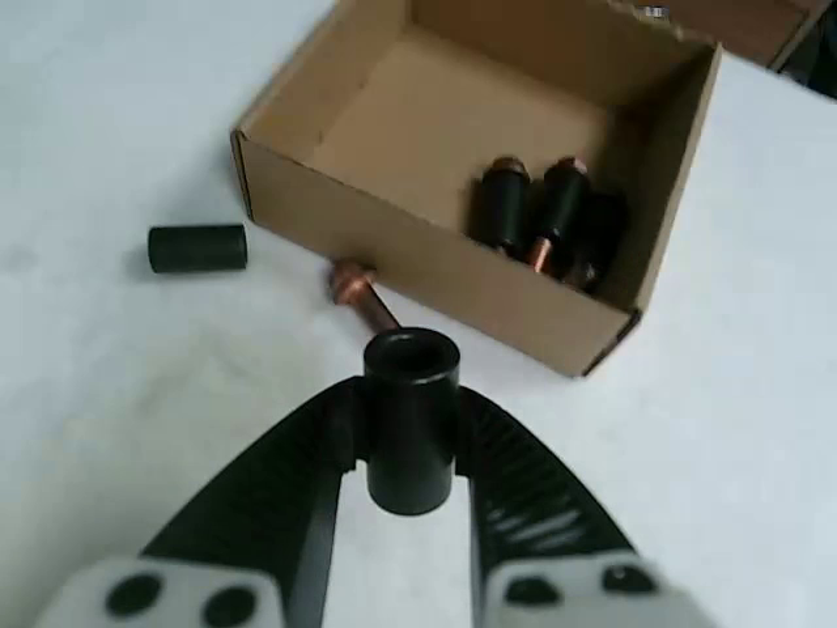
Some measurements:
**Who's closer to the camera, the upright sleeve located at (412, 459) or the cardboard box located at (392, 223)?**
upright sleeve

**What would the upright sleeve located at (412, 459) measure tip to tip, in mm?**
44

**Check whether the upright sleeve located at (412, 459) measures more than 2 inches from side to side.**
no

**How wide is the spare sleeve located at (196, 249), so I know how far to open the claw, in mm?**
18

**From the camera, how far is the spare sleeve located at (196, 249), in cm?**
22.6

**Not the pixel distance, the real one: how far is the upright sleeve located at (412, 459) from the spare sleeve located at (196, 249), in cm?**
14.1

